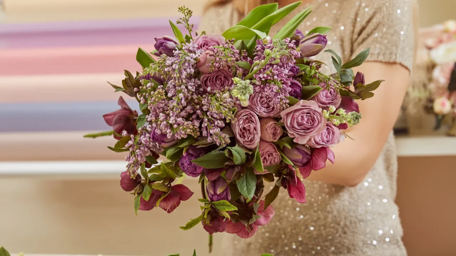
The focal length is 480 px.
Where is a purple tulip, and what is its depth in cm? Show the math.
Location: (188, 163)
Edges: (188, 175), (194, 145)
Size in pixels = √((194 − 188)² + (175 − 145)²) = 31 px
True size ≈ 4.8 cm
Distance from the camera = focal length × true size / size in pixels = 480 × 4.8 / 31 = 74.3 cm
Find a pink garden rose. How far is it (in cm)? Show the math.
Location: (303, 121)
Edges: (288, 132), (319, 108)
Size in pixels = √((319 − 288)² + (132 − 108)²) = 39 px
True size ≈ 5.9 cm
Distance from the camera = focal length × true size / size in pixels = 480 × 5.9 / 39 = 72.6 cm
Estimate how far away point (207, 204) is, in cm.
79.2
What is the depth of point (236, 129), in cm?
73.3
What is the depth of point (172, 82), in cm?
72.7
